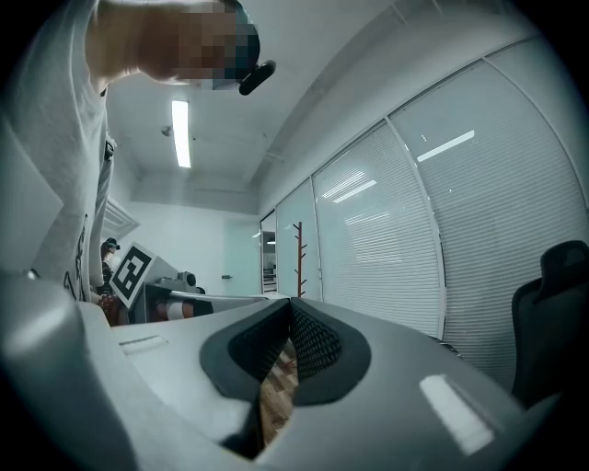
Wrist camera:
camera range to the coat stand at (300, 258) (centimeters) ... 163.4
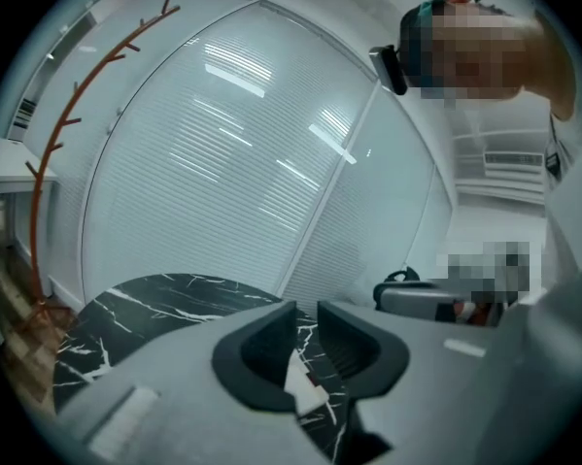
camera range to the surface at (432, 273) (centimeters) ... 165.8
